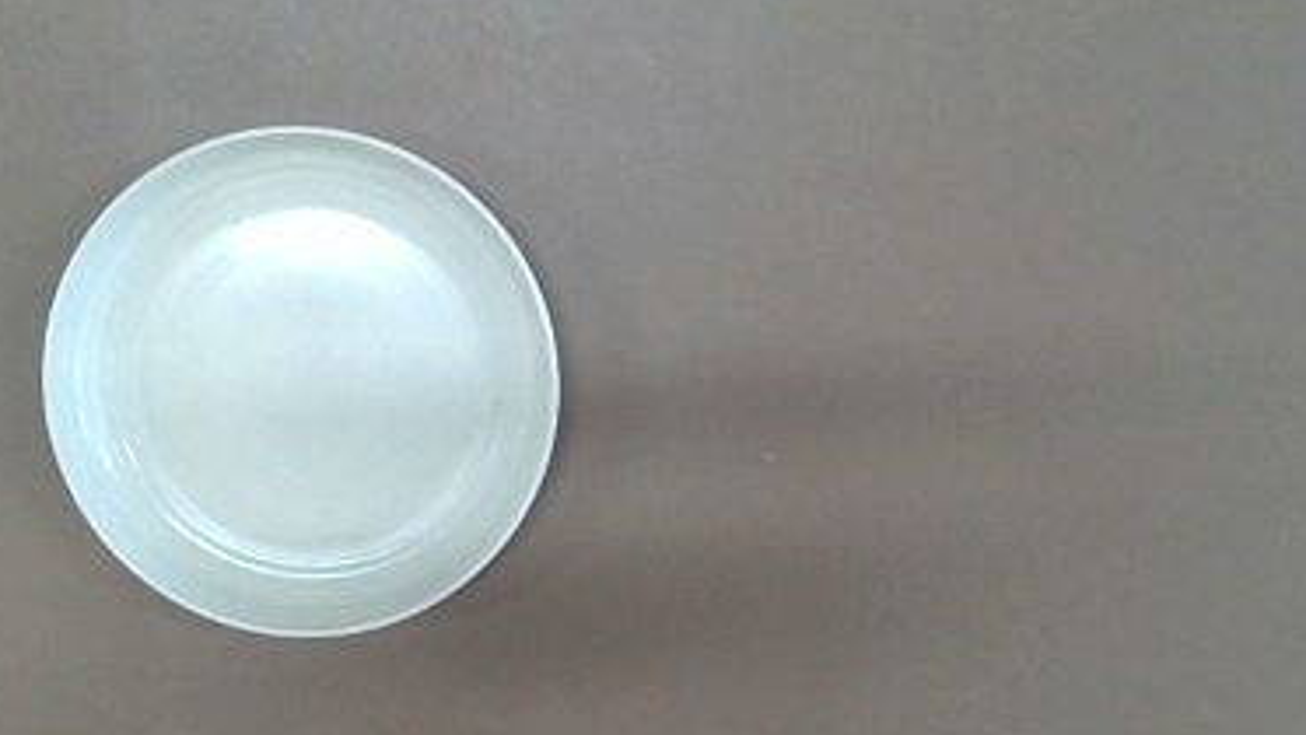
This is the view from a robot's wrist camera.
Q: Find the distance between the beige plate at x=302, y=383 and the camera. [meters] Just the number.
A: 0.537
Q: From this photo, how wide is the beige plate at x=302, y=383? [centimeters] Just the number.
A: 19.8
